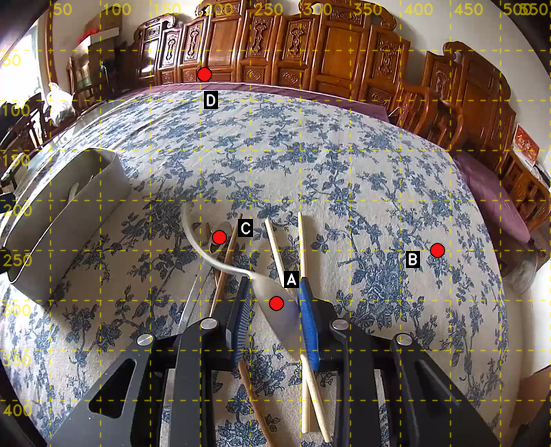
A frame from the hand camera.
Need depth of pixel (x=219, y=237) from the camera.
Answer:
The range from the camera to pixel (x=219, y=237) is 18.9cm.
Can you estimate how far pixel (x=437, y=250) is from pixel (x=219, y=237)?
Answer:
Taking depth into account, pixel (x=219, y=237) and pixel (x=437, y=250) are 24.1cm apart.
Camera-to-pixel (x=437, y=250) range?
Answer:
From the lens, pixel (x=437, y=250) is about 19.3cm away.
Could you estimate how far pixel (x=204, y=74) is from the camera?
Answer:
Looking through the camera, pixel (x=204, y=74) is about 102.6cm away.
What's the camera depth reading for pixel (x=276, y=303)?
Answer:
Along the camera's viewing axis, pixel (x=276, y=303) is 11.7cm out.
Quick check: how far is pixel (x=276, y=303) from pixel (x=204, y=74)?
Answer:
The 3D distance between pixel (x=276, y=303) and pixel (x=204, y=74) comes to 145.8cm.
